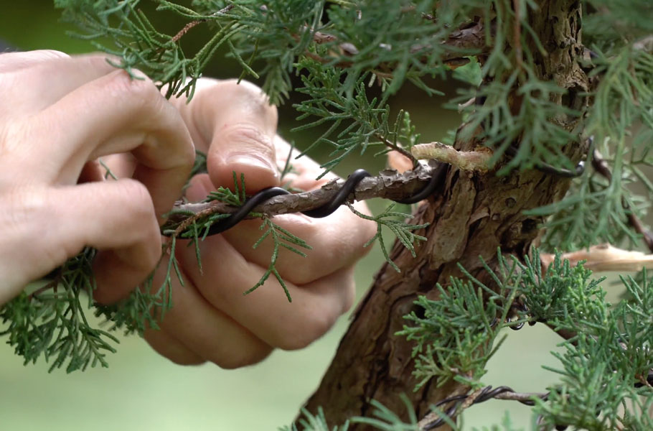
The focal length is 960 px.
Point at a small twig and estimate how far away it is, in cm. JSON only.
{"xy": [455, 156], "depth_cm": 31.3}
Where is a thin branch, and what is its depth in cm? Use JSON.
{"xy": [313, 197], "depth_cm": 32.9}
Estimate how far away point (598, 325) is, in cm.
29.1
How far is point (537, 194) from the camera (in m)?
0.328
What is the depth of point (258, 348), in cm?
39.4
